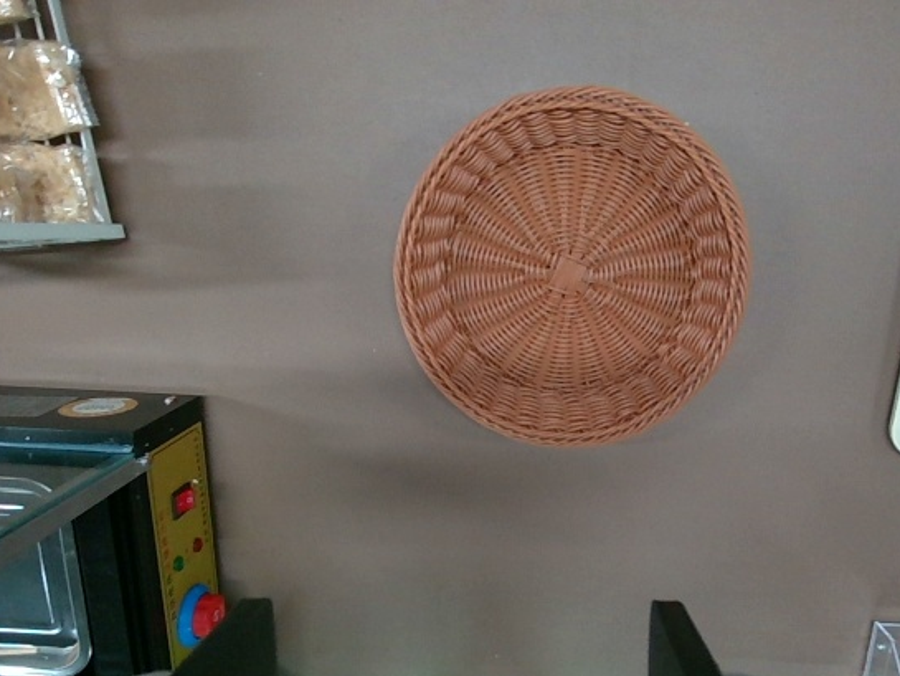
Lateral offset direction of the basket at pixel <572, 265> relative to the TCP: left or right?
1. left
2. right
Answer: 2
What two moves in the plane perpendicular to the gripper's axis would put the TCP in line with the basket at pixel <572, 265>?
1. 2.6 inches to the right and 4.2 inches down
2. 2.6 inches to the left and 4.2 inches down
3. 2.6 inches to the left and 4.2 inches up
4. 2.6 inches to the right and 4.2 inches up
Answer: 4
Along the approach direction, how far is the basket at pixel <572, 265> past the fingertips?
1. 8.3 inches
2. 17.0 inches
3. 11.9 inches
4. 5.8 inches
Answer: 2
